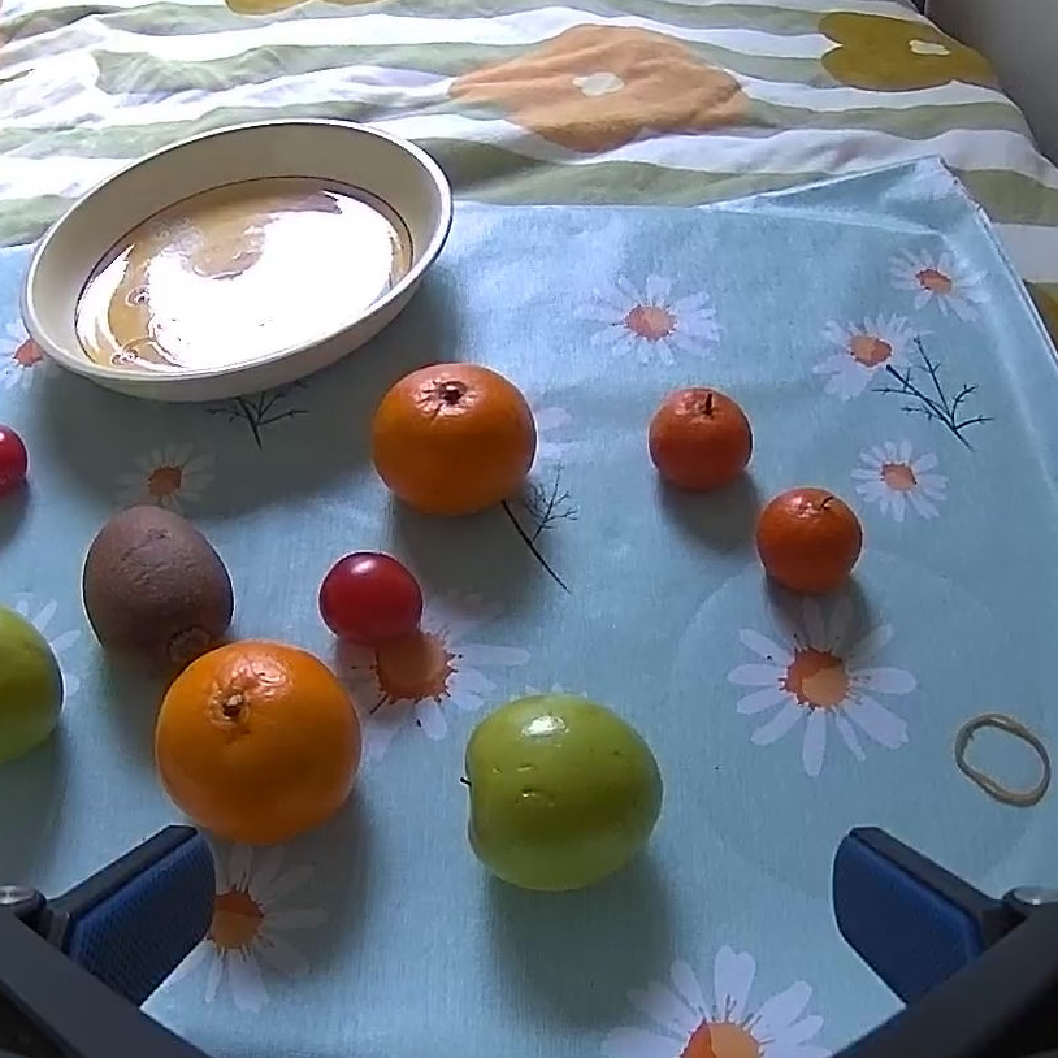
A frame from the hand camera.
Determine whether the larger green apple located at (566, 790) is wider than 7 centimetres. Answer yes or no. No.
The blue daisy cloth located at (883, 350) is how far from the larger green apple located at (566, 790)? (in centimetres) 26.7 centimetres.
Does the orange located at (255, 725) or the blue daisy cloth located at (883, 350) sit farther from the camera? The blue daisy cloth.
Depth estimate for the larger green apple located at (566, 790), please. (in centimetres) 24.2 centimetres.
